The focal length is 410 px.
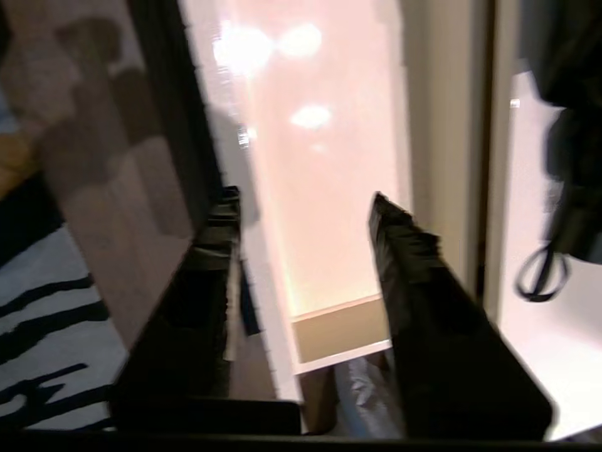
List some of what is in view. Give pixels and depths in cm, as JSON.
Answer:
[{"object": "end wall", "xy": [337, 329], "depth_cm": 45.2}, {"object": "umbrella", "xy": [594, 125], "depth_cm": 27.8}]

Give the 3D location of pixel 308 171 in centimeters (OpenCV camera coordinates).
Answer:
(0.6, -5.2, 39.1)

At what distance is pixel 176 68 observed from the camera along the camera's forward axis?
59.1 centimetres

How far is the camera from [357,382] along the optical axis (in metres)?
0.807

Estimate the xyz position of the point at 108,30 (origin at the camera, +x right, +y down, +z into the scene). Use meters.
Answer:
(-0.273, -0.276, 0.546)

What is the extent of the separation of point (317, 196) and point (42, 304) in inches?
21.87

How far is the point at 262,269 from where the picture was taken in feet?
0.947

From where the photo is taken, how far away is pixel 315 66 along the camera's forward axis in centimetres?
35.2

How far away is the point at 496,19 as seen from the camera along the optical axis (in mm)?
275

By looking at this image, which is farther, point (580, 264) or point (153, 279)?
point (153, 279)

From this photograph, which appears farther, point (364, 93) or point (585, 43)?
point (364, 93)

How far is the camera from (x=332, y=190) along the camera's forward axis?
0.408m

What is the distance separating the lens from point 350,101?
37.4 cm

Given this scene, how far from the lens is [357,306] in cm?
47.8

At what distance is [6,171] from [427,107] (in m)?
0.595

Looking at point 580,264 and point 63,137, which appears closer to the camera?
point 580,264

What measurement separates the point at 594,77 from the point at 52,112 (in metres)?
0.629

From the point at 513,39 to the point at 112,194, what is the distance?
1.894ft
